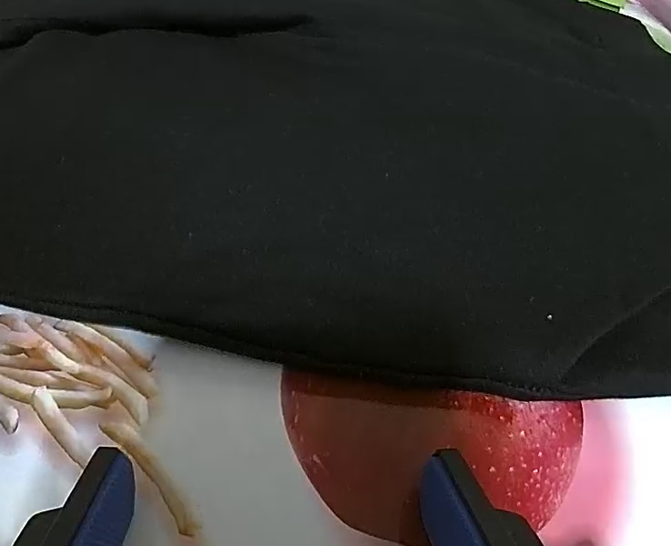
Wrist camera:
Tell me how far into the scene the spot at (644, 199) sits, measured from the camera. [inches] 7.6
From the camera's point of view, which is nearer: the spot at (240, 248) or the spot at (420, 348)? spot at (420, 348)
What's the z-distance of the spot at (452, 66) from the camera? [inches] 10.0
